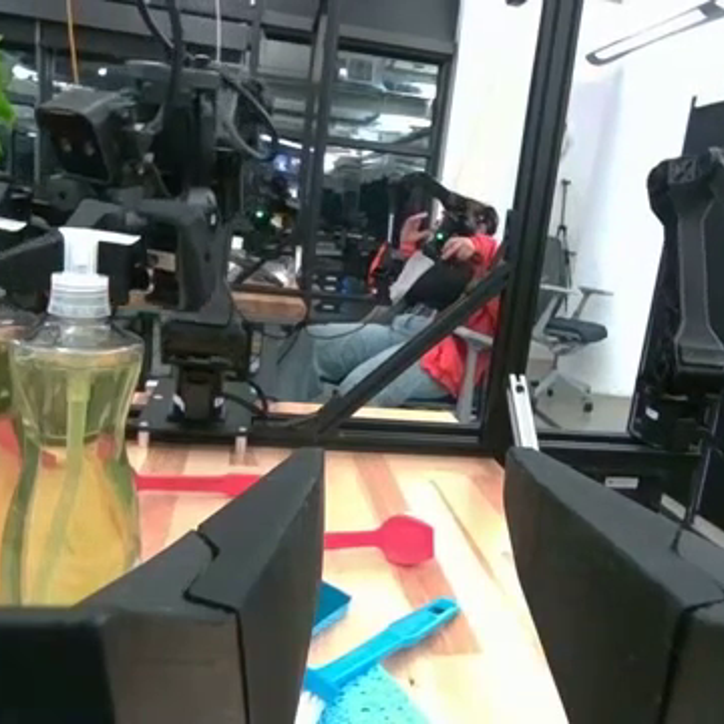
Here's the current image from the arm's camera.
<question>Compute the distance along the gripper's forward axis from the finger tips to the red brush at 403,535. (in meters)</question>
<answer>0.351 meters</answer>
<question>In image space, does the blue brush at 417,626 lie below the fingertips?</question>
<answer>yes</answer>
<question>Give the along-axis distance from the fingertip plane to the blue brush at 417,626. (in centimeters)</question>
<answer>24.9 centimeters</answer>
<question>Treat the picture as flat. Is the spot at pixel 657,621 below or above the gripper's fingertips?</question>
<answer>below</answer>
